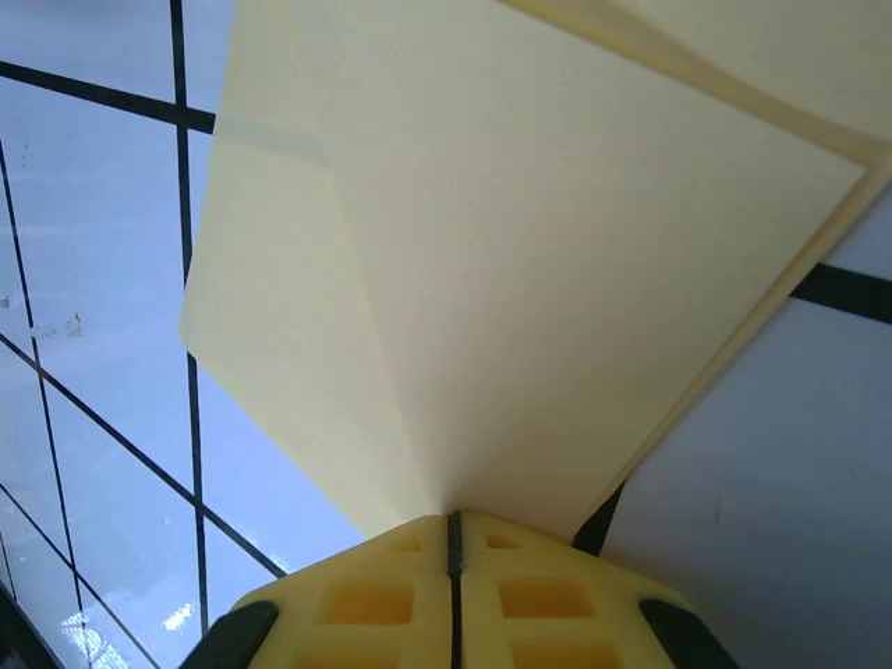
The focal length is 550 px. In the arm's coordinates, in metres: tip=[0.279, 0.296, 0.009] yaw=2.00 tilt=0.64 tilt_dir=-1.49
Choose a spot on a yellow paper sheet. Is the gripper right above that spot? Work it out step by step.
Yellow paper sheet: at (488, 237)
Going straight down, the gripper lands at: (462, 539)
Offset right in the image ~ 0.006 m
Offset up in the image ~ 0.051 m
Image right, in the arm's axes = (cos(yaw), sin(yaw)) = (cos(2.00), sin(2.00)) = (-0.416, 0.909)
Image up, in the arm's axes = (-sin(yaw), cos(yaw)) = (-0.909, -0.416)
Move = offset right * image right + offset up * image up = 0.006 * (-0.416, 0.909) + 0.051 * (-0.909, -0.416) = (-0.049, -0.016) m
Goal = tip + move = (0.279, 0.296) + (-0.049, -0.016) = (0.230, 0.280) m
Length of the move = sqrt((-0.049)**2 + (-0.016)**2) = 0.052 m
Lined up (within 0.02 m)? 0.052 >= 0.02, so no
